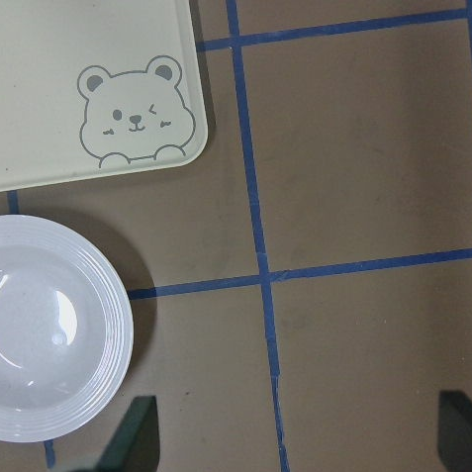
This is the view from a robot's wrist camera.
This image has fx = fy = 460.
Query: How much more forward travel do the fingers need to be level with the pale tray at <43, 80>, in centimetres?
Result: 31.9 centimetres
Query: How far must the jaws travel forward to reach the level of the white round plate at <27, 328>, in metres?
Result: 0.306 metres
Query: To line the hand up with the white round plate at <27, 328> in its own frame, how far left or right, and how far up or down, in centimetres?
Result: 25.4 centimetres left, then 7.0 centimetres down
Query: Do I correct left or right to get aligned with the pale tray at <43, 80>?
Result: left
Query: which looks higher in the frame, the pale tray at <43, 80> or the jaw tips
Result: the pale tray at <43, 80>
